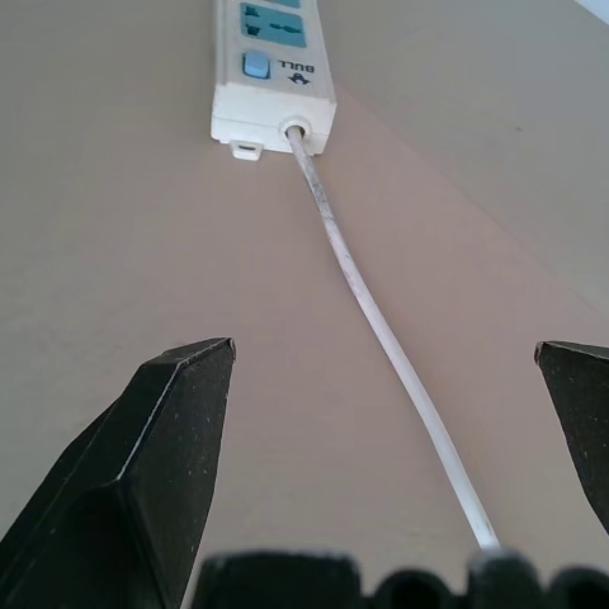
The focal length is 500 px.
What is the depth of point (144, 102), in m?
0.27
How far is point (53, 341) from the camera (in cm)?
18.1
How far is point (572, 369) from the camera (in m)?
0.09
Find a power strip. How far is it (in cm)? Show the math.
Pixel: (273, 76)
Edge pixels: (216, 79), (330, 79)
Size in the image = 330 - 216 = 114 px
Actual size: about 6.1 cm
Distance from the camera = focal length * actual size / size in the image = 500 * 6.1 / 114 = 26.8 cm
